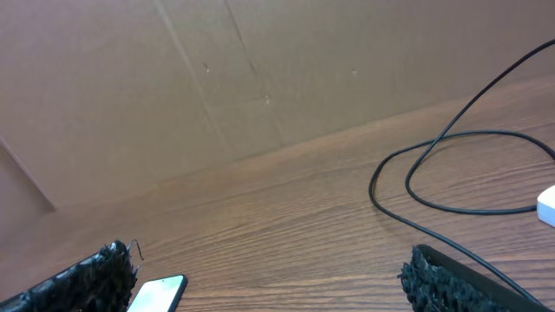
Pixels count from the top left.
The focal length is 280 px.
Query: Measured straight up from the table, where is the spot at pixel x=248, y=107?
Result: about 11.5 cm
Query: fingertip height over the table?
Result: about 19.0 cm
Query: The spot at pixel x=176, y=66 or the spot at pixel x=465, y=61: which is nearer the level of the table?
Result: the spot at pixel x=465, y=61
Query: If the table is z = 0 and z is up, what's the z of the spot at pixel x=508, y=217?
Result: about 0.0 cm
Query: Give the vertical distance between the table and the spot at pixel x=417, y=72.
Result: about 7.2 cm
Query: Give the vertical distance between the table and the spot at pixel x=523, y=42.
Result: about 6.6 cm
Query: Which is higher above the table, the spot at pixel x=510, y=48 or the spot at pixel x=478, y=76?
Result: the spot at pixel x=510, y=48
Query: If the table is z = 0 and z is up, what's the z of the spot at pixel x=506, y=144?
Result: about 0.0 cm
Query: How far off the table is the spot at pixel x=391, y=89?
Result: about 5.4 cm
